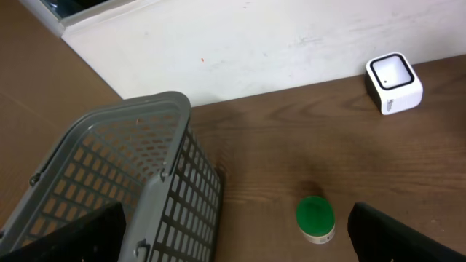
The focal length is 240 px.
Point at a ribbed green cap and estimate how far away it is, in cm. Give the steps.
Location: (314, 210)
Opposite edges: (315, 196), (315, 236)
Apparent size = 236 − 196 = 40 px
Real size ≈ 6.8 cm
Distance = focal length × real size ÷ apparent size = 240 × 6.8 ÷ 40 = 40.8 cm
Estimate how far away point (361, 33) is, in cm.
57.0
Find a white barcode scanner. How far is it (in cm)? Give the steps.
Location: (394, 86)
Opposite edges: (383, 55), (401, 110)
Apparent size = √((401 − 383)² + (110 − 55)²) = 58 px
Real size ≈ 13.7 cm
Distance = focal length × real size ÷ apparent size = 240 × 13.7 ÷ 58 = 56.7 cm
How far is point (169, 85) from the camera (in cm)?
77.0
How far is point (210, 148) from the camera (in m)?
0.69
